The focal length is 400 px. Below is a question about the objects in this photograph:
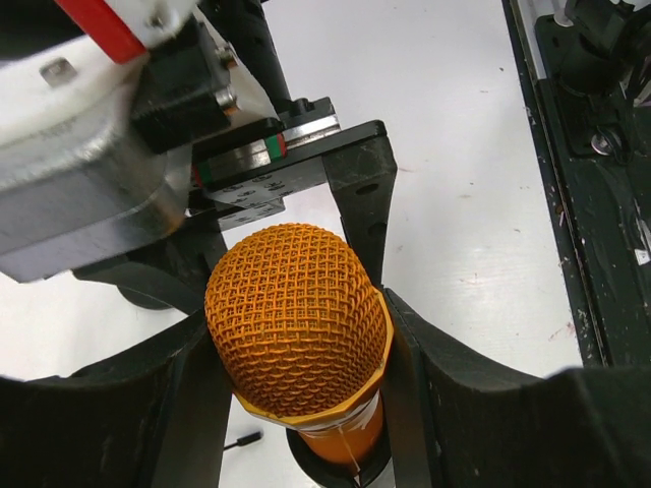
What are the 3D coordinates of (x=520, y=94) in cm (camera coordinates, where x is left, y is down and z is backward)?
(-23.0, -18.5, -47.2)

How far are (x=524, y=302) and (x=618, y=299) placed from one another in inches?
3.55

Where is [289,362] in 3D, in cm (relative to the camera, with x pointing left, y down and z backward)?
(1.0, 2.8, -9.8)

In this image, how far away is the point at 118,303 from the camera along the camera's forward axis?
453 millimetres

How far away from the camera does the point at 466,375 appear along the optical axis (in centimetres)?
7.1

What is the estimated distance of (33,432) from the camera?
48 millimetres

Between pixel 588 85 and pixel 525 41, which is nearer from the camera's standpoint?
pixel 588 85

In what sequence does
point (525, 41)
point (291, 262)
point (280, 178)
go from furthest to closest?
point (525, 41)
point (280, 178)
point (291, 262)

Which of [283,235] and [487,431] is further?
[283,235]

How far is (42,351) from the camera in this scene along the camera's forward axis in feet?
1.466

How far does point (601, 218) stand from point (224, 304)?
446mm

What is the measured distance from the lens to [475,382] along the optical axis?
0.212ft

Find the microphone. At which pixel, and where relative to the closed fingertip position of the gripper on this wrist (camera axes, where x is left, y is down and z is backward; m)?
(295,324), offset (0.002, 0.000, 0.052)

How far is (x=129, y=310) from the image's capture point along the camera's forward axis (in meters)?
0.449

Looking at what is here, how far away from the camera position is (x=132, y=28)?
2.94 inches

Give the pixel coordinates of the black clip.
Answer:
(326, 462)

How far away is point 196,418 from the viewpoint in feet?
0.316

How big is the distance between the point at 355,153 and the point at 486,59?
46.4 centimetres

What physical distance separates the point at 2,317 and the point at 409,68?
58.0 cm
